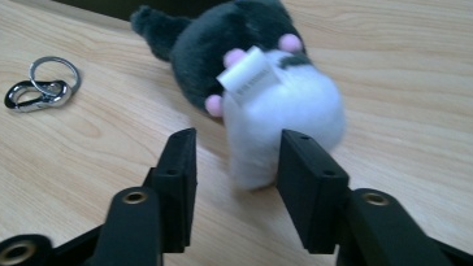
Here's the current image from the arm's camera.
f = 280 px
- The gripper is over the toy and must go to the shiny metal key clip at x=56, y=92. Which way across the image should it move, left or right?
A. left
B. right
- A.
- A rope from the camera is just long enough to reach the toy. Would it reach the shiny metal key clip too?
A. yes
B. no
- B.
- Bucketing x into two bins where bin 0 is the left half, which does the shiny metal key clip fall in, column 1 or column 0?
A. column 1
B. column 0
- B.
